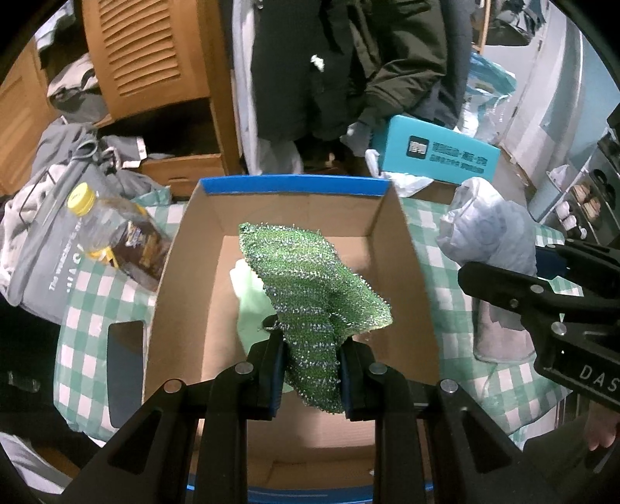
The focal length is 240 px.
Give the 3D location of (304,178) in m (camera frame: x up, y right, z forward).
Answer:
(0.089, -0.005, 0.244)

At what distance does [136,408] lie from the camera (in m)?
0.201

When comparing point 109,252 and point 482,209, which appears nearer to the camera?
point 482,209

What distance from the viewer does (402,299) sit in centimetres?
21.9

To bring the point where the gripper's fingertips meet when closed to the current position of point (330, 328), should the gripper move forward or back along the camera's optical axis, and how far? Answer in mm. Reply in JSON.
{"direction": "back", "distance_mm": 39}

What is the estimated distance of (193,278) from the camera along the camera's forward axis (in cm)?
24.1

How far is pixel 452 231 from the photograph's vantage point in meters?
0.104

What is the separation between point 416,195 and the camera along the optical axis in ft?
1.837

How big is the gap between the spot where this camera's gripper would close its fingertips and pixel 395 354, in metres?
0.146

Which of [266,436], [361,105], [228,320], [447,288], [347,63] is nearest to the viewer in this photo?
[266,436]

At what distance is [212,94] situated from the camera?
0.479m

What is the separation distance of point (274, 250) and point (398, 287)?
17.1 centimetres

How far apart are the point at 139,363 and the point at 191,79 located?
634 mm

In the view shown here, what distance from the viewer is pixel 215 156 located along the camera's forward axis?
2.146ft

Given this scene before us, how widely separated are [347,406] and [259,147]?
2.195 feet

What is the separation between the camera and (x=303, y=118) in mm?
466

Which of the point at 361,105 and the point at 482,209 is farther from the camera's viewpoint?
the point at 361,105

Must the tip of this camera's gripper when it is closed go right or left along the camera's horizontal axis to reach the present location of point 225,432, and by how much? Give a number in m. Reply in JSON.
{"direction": "left", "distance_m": 0.022}

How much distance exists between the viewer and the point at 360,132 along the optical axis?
0.540 meters

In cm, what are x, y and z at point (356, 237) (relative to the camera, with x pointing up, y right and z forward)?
(3.5, 6.9, 33.7)

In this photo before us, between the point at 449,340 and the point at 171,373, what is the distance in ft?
1.059

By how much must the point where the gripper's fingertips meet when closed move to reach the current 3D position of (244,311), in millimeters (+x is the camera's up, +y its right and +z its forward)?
(-20, -71, 120)

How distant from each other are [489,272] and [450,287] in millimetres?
243

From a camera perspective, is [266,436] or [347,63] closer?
[266,436]

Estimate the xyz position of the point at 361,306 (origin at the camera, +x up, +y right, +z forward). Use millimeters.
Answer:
(-21, 24, 106)

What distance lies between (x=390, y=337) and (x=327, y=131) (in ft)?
1.530

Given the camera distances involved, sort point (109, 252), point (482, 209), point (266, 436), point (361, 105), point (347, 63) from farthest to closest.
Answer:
point (361, 105), point (347, 63), point (266, 436), point (109, 252), point (482, 209)
